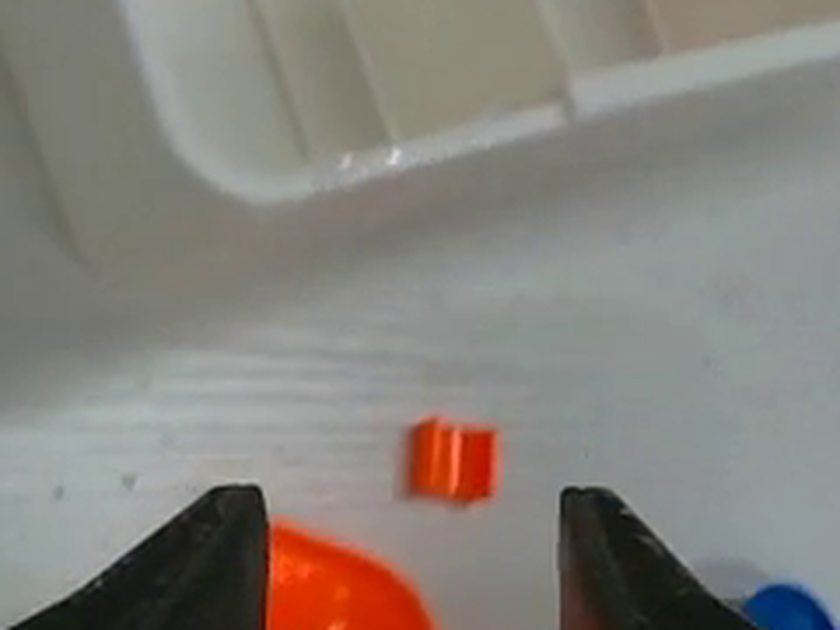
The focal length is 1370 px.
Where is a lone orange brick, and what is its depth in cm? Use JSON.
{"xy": [453, 453], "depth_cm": 29.7}
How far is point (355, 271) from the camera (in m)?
0.30
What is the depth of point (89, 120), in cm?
22.5
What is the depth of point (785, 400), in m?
0.36
